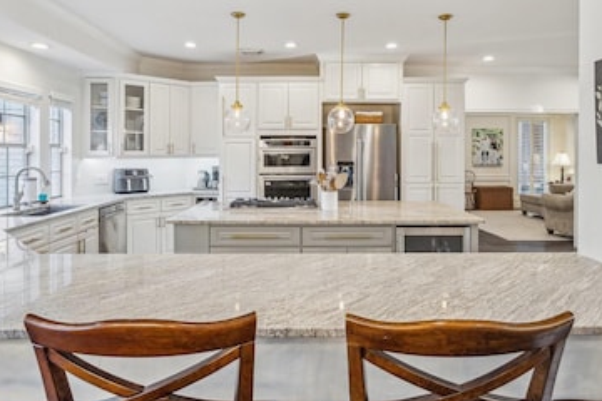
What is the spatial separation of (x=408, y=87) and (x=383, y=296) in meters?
4.57

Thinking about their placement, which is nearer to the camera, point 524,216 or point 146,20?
point 146,20

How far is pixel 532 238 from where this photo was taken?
283 inches

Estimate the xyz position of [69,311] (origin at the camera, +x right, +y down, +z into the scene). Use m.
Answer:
(-0.71, 0.33, 1.50)

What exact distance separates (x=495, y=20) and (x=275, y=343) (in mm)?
4052

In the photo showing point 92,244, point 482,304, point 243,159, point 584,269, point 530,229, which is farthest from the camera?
point 530,229

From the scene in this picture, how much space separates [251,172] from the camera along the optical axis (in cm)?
582

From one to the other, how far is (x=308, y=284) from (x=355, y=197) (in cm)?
402

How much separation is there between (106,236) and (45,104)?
1.50 m

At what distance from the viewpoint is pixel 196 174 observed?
6.81 meters

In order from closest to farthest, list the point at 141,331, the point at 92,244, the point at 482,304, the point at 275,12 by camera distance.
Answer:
the point at 141,331, the point at 482,304, the point at 275,12, the point at 92,244

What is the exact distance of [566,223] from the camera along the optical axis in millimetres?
7276

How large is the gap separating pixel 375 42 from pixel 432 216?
2249mm

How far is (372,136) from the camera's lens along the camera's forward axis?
5.58 m

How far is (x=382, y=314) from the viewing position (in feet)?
4.81

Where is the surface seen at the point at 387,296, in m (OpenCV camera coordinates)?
(0.29, 0.32, 1.64)

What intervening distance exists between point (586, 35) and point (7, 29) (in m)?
3.88

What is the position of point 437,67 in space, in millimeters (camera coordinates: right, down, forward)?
(1910, -1877, 6551)

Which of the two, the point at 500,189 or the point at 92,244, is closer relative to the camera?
the point at 92,244

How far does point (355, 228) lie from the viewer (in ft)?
12.4

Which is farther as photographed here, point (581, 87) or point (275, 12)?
point (275, 12)

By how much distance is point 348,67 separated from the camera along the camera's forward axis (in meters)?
5.70

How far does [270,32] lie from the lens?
4745mm
